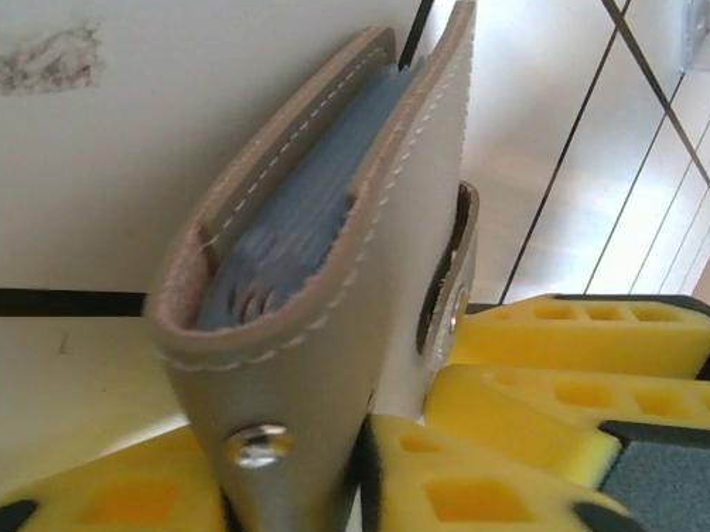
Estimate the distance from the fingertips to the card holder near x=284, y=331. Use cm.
Looks like 4.8cm.
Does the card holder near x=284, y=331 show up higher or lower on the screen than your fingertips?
In the photo, the card holder near x=284, y=331 appears higher than the fingertips.
